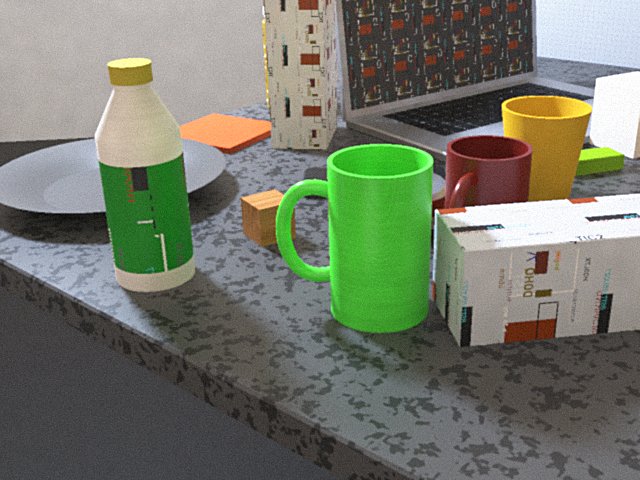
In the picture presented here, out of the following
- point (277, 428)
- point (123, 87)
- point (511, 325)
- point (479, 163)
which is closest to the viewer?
point (277, 428)

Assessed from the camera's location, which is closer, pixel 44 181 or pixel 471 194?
pixel 471 194

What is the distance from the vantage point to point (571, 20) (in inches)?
50.36

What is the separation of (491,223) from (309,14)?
1.353 ft

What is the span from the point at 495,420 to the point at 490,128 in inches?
21.15

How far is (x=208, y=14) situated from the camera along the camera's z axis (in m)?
3.484

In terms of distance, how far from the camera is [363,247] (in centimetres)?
51.1

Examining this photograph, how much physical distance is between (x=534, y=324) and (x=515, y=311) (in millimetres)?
18

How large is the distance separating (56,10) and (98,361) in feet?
6.782

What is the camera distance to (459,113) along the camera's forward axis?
980 millimetres

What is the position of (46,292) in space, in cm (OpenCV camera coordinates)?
(-21.3, 4.1, 61.9)

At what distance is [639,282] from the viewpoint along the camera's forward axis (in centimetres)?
51.2

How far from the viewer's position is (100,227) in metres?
0.714

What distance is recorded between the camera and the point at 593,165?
0.801 m

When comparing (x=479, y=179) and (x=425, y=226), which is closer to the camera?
(x=425, y=226)

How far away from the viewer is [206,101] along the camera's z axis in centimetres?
364.0

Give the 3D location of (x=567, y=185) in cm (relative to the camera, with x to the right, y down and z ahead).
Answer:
(22.6, -5.0, 72.6)
